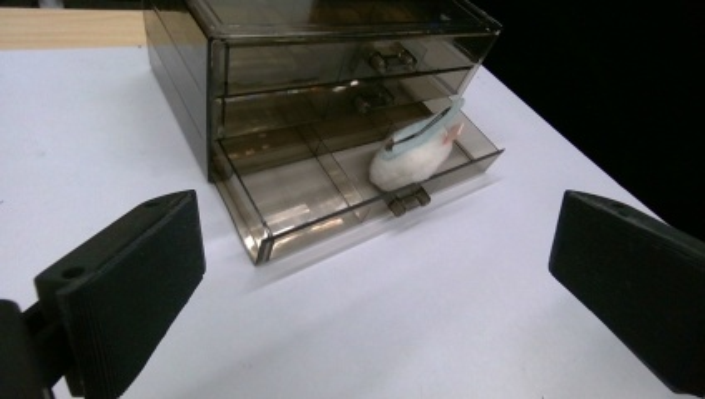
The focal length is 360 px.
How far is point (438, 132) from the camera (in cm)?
24.1
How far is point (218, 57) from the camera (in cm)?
17.1
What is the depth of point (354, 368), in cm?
19.3
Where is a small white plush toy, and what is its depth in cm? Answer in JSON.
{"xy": [414, 153], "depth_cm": 24.4}
